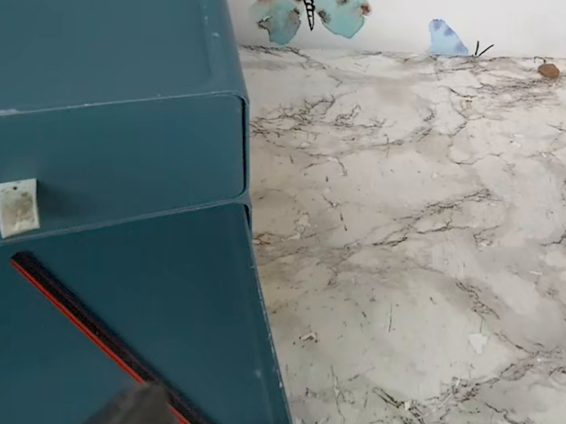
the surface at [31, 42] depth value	26cm.
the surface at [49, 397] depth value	33cm.
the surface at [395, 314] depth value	43cm.
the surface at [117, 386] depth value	33cm.
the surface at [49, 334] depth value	34cm.
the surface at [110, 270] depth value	36cm.
